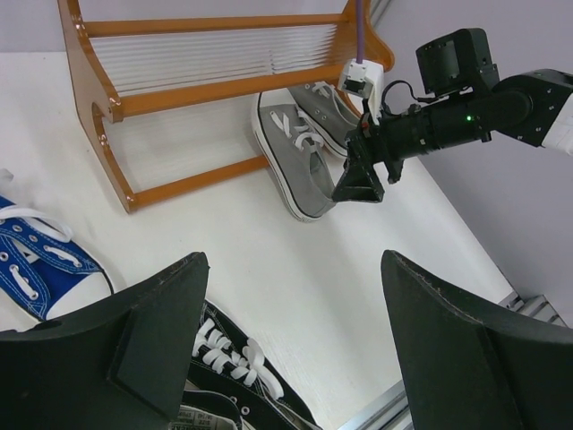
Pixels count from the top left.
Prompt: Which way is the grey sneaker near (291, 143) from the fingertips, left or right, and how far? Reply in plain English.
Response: Around 4 mm to the left.

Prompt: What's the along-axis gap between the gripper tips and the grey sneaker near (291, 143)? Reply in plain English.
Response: Roughly 376 mm ahead of the tips.

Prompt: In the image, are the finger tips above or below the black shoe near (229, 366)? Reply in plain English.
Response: The finger tips appear above the black shoe near (229, 366) in the image.

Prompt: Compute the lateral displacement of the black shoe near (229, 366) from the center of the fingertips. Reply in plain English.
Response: Estimate: 66 mm to the left.

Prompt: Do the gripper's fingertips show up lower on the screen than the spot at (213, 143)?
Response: Yes.

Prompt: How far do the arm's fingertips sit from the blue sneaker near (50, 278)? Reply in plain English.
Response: 342 mm away.

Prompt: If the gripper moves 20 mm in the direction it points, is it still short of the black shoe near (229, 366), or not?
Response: yes

